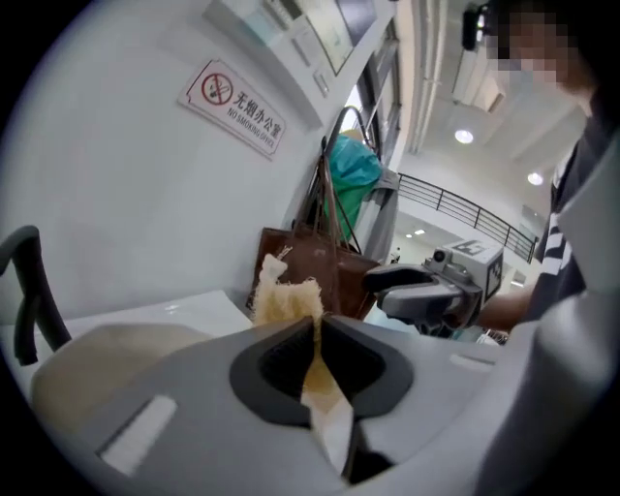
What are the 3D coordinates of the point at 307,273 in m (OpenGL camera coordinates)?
(-0.014, -0.073, -0.386)

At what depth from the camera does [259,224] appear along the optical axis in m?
0.41

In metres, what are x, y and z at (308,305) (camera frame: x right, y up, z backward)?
(-0.004, -0.050, -0.119)

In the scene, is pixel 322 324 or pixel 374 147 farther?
pixel 374 147

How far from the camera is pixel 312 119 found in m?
0.35

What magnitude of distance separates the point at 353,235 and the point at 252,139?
370 millimetres

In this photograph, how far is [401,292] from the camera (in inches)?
4.79

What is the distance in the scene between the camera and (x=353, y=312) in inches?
13.82

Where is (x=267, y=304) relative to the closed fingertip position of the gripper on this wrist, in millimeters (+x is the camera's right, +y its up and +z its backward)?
(-47, 3, -8)

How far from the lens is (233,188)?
29.6 centimetres

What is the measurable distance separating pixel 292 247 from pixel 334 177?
0.31 m

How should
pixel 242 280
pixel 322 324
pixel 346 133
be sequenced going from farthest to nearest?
pixel 346 133, pixel 242 280, pixel 322 324

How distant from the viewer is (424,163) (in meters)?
3.48

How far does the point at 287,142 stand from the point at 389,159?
4.23 m

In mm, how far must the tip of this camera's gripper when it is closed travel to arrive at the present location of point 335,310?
269

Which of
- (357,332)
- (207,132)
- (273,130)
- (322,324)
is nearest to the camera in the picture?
(357,332)

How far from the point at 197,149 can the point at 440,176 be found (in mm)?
5400

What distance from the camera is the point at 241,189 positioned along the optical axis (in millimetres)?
314

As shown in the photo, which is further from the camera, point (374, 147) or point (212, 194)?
point (374, 147)

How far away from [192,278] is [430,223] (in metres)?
5.06

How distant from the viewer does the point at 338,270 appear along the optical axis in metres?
0.36

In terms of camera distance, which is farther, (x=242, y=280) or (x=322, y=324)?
(x=242, y=280)

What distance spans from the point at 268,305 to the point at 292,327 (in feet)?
0.12

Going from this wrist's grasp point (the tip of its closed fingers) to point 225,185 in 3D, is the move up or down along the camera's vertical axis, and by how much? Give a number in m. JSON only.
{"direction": "up", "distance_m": 0.186}

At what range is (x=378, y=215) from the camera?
567 mm

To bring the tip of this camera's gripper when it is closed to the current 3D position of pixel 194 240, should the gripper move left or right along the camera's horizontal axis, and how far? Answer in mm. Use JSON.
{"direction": "left", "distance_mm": 260}

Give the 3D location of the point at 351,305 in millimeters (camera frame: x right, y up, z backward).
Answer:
(98, -151, -351)
